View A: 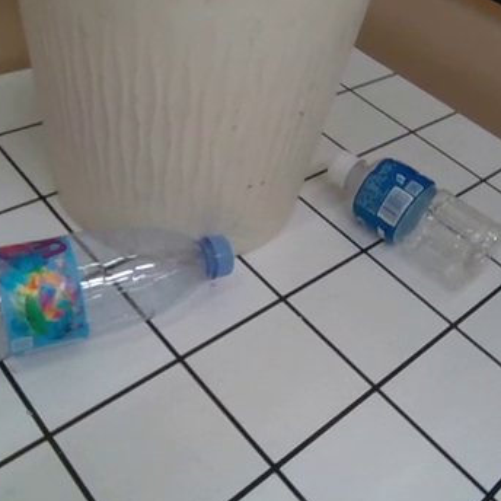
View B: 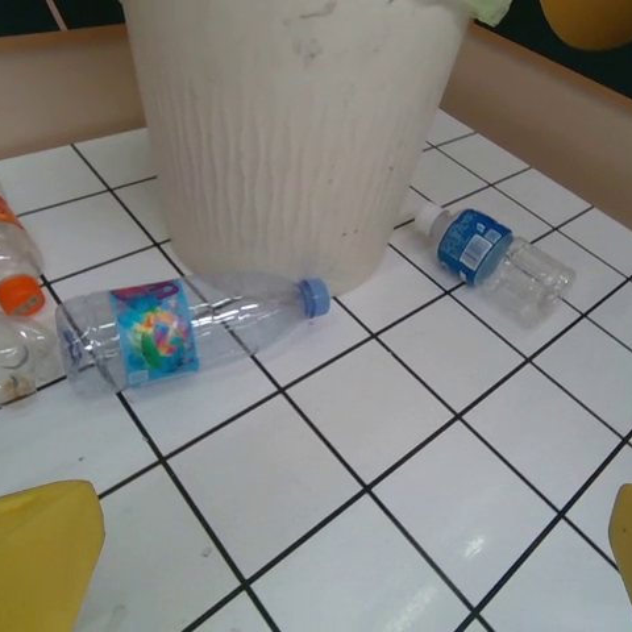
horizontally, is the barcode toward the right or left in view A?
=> right
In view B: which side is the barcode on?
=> right
